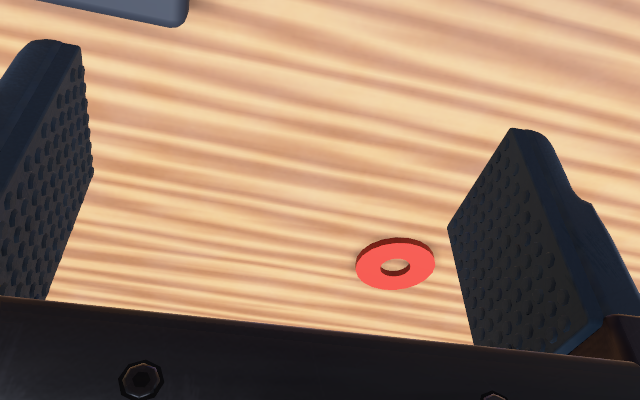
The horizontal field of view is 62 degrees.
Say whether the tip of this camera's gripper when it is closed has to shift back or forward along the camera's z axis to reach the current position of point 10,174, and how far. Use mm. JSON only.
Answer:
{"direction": "back", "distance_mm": 48}

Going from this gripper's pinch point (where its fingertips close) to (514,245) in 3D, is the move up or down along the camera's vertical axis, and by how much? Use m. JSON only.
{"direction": "down", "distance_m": 0.022}

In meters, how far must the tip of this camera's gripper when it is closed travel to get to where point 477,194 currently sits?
0.05

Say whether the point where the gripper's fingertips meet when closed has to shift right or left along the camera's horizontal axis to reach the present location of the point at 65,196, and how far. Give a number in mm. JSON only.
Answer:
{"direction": "left", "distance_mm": 47}

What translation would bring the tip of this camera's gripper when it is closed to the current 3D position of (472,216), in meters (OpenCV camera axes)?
(0.045, 0.016, 0.007)

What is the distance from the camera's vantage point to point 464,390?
0.224ft

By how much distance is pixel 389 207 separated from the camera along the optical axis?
413 millimetres

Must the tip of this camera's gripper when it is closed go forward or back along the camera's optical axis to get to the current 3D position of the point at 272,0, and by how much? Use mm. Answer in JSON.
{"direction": "forward", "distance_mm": 160}

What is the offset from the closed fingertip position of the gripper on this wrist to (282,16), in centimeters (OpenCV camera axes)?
(-1.5, -9.0, 16.7)

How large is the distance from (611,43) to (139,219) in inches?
13.59

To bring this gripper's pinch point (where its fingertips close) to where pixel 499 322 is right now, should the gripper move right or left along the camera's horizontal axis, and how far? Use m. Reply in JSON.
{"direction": "right", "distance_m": 0.046}

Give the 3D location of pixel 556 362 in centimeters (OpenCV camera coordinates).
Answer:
(3.3, 2.3, 7.5)

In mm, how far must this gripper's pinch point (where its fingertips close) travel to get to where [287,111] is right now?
220

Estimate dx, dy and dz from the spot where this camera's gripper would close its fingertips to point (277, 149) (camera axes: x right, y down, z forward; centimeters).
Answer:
(-2.3, -2.3, 23.8)

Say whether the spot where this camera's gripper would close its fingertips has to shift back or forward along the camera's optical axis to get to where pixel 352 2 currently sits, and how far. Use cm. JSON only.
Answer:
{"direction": "forward", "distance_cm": 16.1}

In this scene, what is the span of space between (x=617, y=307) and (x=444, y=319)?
45.9cm

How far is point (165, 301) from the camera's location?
506mm

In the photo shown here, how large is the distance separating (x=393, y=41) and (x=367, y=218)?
15.5 centimetres

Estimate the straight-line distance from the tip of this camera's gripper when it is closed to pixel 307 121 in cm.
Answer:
22.4

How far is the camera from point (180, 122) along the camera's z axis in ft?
1.15
